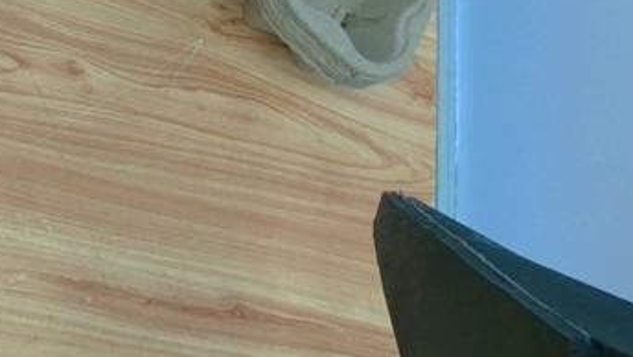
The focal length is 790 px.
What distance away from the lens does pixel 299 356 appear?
18.32 inches

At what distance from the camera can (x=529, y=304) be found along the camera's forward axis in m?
0.098

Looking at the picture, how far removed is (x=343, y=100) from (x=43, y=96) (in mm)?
201

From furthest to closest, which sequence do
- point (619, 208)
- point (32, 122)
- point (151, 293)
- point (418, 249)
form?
point (619, 208)
point (151, 293)
point (32, 122)
point (418, 249)

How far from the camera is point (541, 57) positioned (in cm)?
59.2

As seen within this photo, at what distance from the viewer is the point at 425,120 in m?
0.563

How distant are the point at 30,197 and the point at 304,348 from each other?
0.182 metres

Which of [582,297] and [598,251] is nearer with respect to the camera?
[582,297]

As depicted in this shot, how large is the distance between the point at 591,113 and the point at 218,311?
282 millimetres

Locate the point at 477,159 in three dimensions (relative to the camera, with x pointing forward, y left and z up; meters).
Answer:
(0.614, -0.113, 0.015)

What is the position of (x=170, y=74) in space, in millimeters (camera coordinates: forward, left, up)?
(440, 83, 59)

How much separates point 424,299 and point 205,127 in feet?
1.084

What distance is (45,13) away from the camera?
39.7cm

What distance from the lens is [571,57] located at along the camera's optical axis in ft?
1.887

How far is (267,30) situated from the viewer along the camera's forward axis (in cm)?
48.1

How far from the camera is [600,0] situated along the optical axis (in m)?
0.567

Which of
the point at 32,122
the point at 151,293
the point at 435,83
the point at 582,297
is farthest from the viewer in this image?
the point at 435,83

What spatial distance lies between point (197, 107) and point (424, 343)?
333 millimetres

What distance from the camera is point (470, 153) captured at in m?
0.619

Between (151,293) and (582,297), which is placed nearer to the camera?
(582,297)

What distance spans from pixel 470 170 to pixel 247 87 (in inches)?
8.39

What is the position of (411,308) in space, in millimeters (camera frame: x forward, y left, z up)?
(138, -15, -21)

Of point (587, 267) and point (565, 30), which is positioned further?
point (565, 30)
